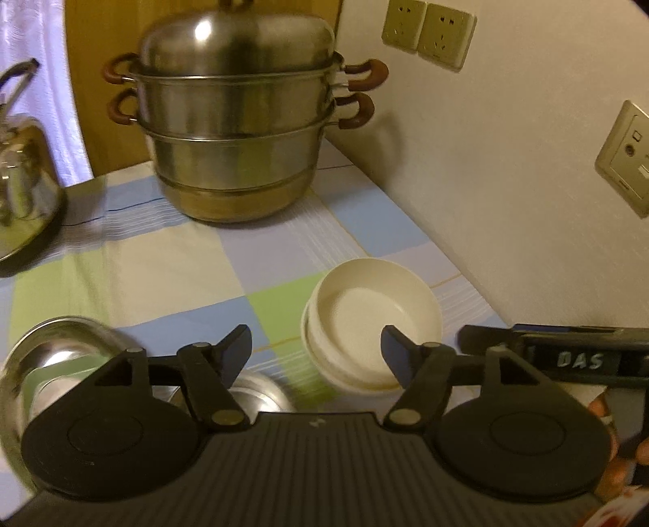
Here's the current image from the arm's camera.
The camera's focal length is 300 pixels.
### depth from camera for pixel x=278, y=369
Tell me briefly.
Roughly 28.9 cm.

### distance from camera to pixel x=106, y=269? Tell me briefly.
Close to 33.1 cm.

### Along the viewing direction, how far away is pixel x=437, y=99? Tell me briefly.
Maybe 36.9 cm.

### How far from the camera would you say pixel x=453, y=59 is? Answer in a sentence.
That's 31.3 cm.

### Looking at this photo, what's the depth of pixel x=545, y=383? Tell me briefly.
Roughly 6.3 cm from the viewpoint.

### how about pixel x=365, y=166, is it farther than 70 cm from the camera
No.

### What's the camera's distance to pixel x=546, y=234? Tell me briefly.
Close to 28.6 cm.

